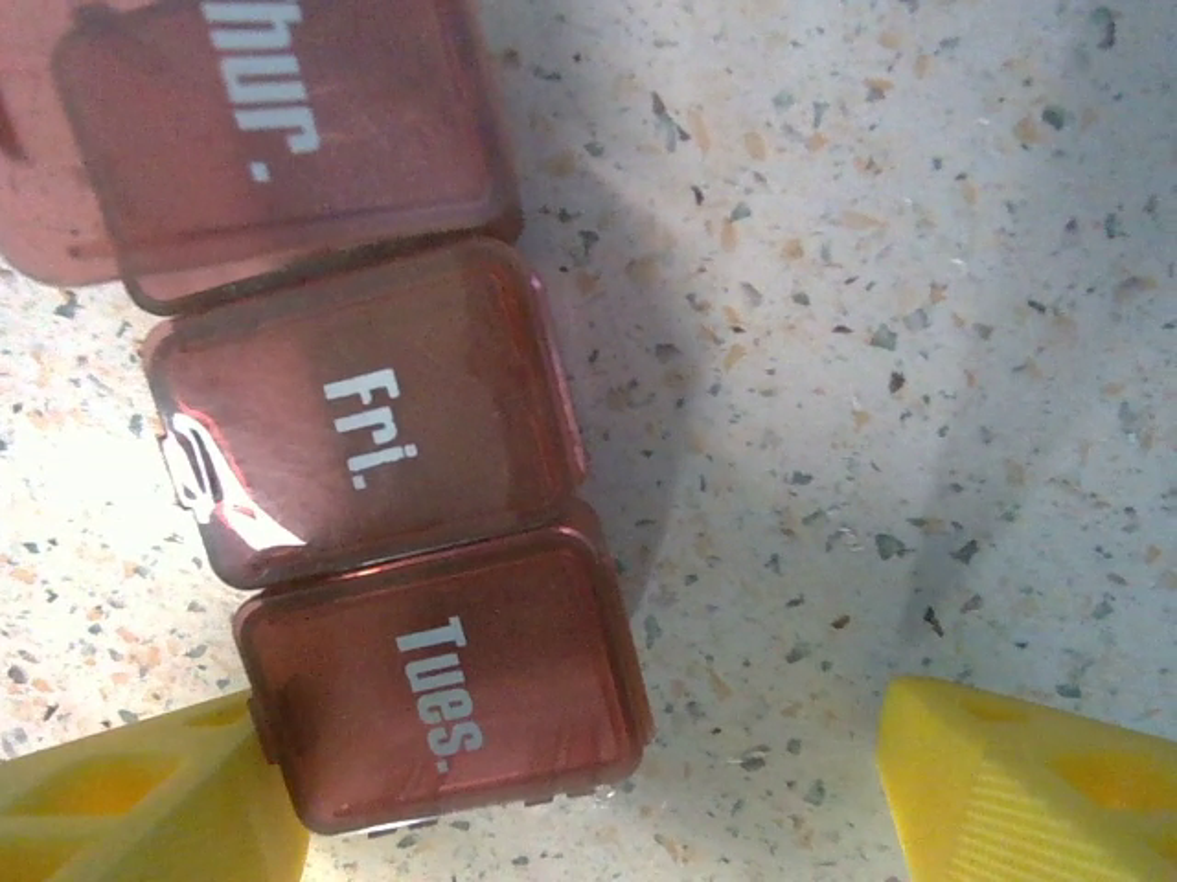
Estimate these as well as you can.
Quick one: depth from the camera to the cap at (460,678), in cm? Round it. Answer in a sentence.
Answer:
From where the picture was taken, the cap at (460,678) is about 8 centimeters away.
